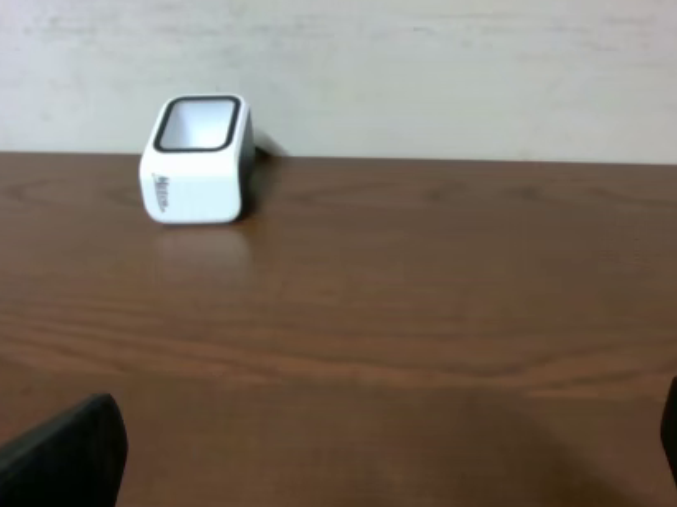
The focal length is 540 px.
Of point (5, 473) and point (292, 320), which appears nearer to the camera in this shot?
point (5, 473)

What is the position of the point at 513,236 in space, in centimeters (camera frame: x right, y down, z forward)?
(15.0, -1.5, 44.6)

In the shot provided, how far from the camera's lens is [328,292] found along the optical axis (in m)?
0.40

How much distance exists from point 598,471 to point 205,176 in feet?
1.20

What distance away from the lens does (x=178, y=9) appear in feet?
1.81

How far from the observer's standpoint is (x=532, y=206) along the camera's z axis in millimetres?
488

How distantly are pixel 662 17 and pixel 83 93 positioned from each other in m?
0.61

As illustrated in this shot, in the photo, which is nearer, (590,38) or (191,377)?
(191,377)

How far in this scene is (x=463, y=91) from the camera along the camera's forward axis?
546mm

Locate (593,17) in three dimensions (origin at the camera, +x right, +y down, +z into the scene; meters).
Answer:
(0.245, -0.226, 0.485)

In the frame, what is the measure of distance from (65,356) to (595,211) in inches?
17.32

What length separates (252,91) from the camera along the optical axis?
0.59m

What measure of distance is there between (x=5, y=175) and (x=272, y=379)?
0.47 metres

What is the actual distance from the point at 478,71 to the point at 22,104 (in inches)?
20.53

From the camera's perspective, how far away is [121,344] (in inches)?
14.44

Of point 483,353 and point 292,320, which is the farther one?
point 292,320

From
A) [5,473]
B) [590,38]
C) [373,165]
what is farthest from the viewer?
[373,165]

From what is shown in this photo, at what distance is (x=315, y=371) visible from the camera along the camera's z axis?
1.093 ft

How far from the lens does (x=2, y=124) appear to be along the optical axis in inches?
26.08

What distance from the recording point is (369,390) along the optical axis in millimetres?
315

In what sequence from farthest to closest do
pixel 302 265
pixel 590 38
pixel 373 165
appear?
pixel 373 165 > pixel 590 38 > pixel 302 265

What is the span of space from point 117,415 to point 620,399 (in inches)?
11.29

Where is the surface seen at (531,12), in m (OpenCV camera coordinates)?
(0.186, -0.233, 0.493)
